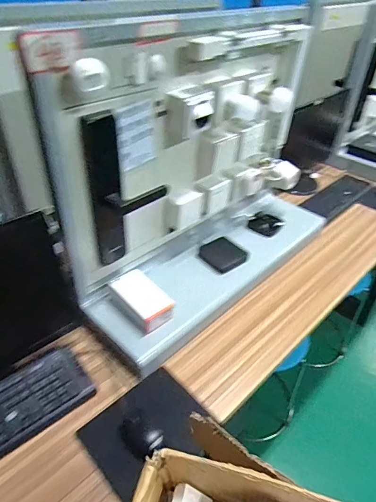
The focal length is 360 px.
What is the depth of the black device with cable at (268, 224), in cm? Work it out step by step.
Opposite edges: (249, 217), (279, 230)
True size: about 10.8 cm
Size in the image = sqrt((279 - 249)^2 + (230 - 217)^2) = 33 px
Distance = focal length * true size / size in the image = 360 * 10.8 / 33 = 117.8 cm
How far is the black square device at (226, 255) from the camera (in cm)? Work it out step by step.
Opposite edges: (204, 244), (238, 266)
True size: about 11.9 cm
Size in the image = sqrt((238 - 204)^2 + (266 - 244)^2) = 40 px
Distance = focal length * true size / size in the image = 360 * 11.9 / 40 = 107.1 cm
